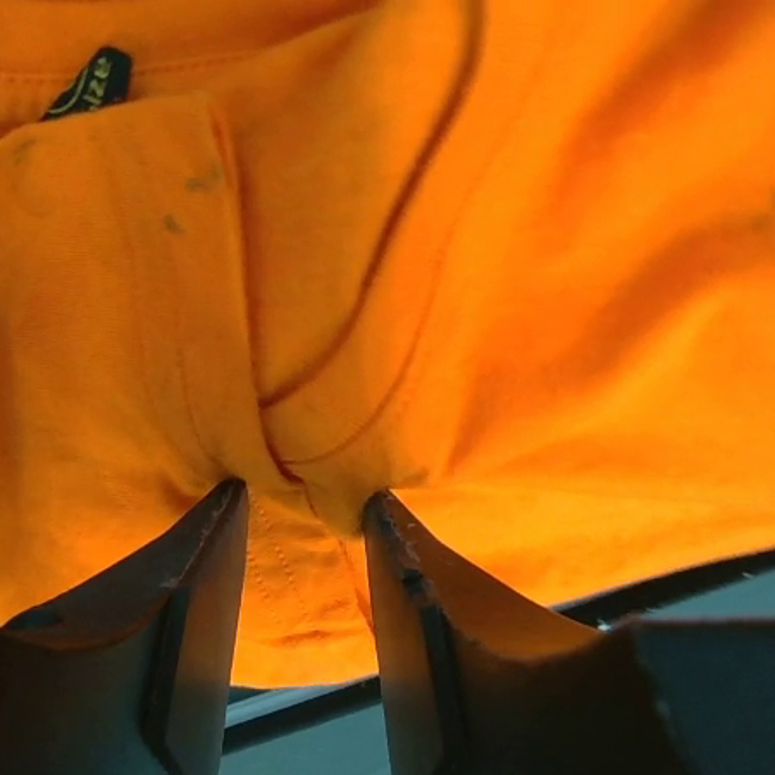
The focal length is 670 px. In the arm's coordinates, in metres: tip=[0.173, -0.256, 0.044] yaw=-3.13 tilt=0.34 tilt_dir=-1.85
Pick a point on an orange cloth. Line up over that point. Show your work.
Orange cloth: at (510, 266)
Where the gripper would land: (304, 506)
Gap right in the image ≈ 0.042 m
Gap up in the image ≈ 0.052 m
Image right, in the arm's axes = (cos(yaw), sin(yaw)) = (cos(-3.13), sin(-3.13)) = (-1.000, -0.012)
Image up, in the arm's axes = (-sin(yaw), cos(yaw)) = (0.012, -1.000)
Move = gap right × image right + gap up × image up = 0.042 × (-1.000, -0.012) + 0.052 × (0.012, -1.000) = (-0.041, -0.053) m
New position = tip + move = (0.173, -0.256) + (-0.041, -0.053) = (0.132, -0.309) m
Length of the move = √((-0.041)² + (-0.053)²) = 0.067 m
Lined up already (within 0.02 m)? 0.067 ≥ 0.02, so no
